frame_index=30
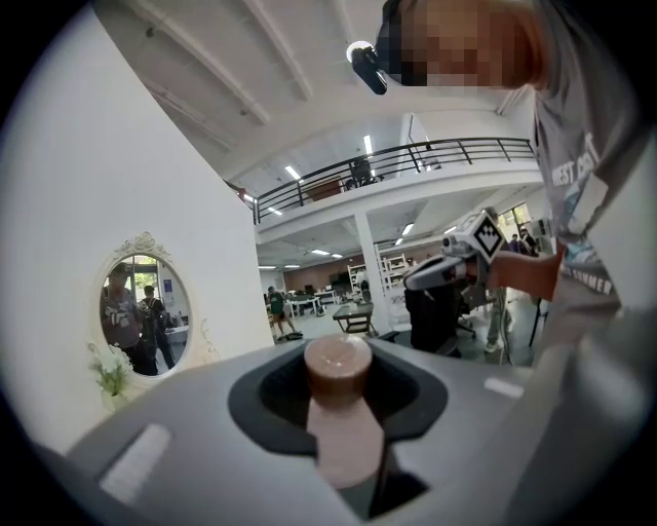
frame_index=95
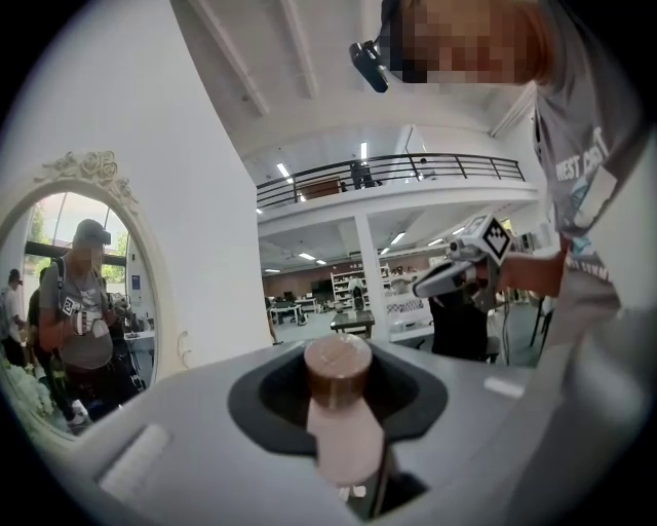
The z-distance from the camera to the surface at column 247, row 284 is 82 cm.
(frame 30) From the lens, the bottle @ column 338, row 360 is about 9 cm away.
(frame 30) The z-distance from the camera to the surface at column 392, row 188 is 266 cm.
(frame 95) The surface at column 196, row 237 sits 49 cm from the camera.
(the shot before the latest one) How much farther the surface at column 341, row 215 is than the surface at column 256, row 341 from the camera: 176 cm.
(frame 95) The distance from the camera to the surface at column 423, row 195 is 267 cm.
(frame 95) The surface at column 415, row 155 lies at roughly 282 cm from the camera.
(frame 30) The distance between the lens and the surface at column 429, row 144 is 255 cm.
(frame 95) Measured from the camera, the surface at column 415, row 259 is 509 cm away.
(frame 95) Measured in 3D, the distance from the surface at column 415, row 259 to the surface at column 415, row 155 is 339 cm.
